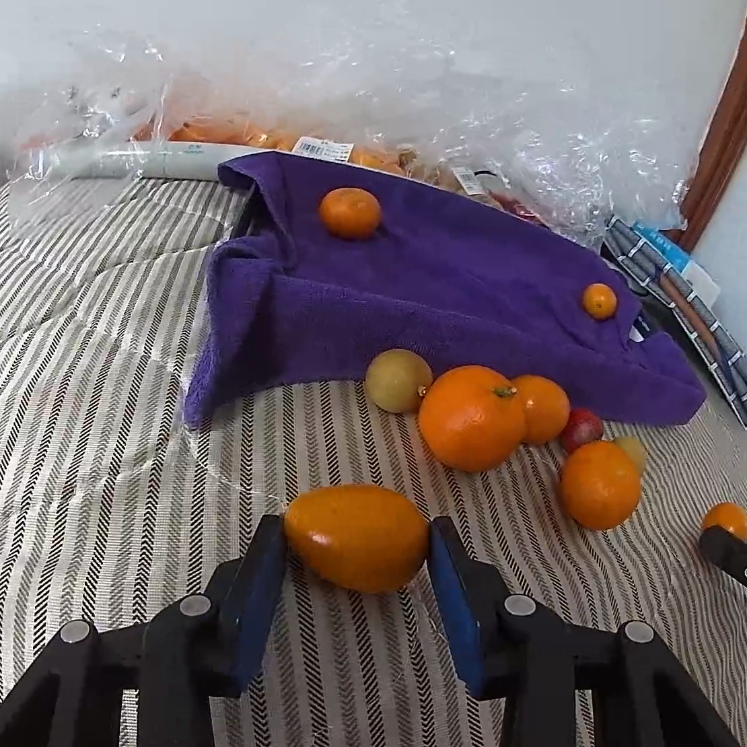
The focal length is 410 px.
Which side of the yellow-green fruit @ (x=398, y=380), right or left in the camera view, faces away from the red fruit @ (x=582, y=427)?
Answer:
left
The arm sets a ruler down so it separates the striped bedcover @ (x=27, y=426) from the red fruit @ (x=582, y=427). Which side of the ruler is the striped bedcover @ (x=27, y=426) on in the image, left or right?
Answer:
left
If you ran a tape measure from the lens to each object, which of the oval orange fruit @ (x=357, y=537) or the red fruit @ (x=582, y=427) would give the smaller reading?
Answer:
the oval orange fruit
